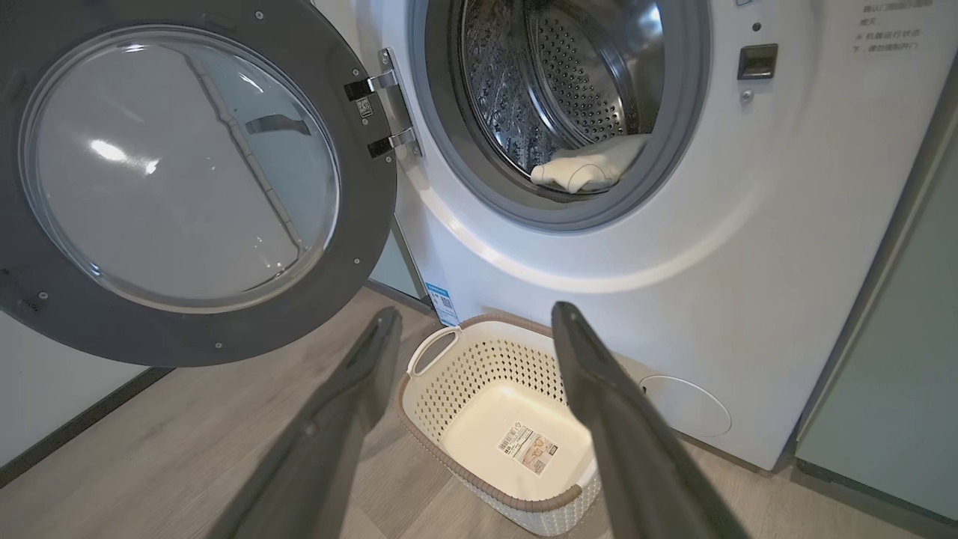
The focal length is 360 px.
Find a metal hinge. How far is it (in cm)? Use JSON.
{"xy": [384, 83], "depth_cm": 43.6}
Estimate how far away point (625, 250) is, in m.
0.378
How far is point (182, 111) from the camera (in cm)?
33.9
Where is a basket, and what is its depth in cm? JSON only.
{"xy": [483, 410], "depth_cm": 59.4}
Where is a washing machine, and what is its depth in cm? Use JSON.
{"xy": [227, 135], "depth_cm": 37.1}
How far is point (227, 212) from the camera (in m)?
0.392
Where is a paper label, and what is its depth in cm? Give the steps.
Location: (527, 446)
Edges: (506, 433), (549, 461)
Apparent span = sqrt((549 - 506)^2 + (461 - 433)^2) = 51 px
Real span: about 7.2 cm
Distance from the camera = focal length * real span / apparent span = 360 * 7.2 / 51 = 50.8 cm
